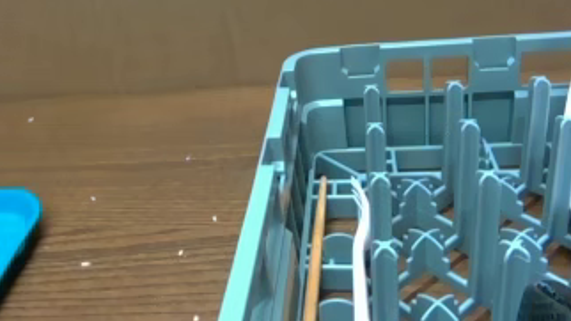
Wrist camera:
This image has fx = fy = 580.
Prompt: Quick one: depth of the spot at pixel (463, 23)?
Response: 584 millimetres

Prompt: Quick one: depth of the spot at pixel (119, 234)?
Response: 430 millimetres

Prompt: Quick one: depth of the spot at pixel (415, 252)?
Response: 346 millimetres

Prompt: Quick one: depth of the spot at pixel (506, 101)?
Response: 432 millimetres

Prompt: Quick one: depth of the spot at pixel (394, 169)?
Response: 448 millimetres

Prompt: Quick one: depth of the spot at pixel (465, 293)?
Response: 336 millimetres

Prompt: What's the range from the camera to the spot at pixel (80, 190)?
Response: 490 millimetres

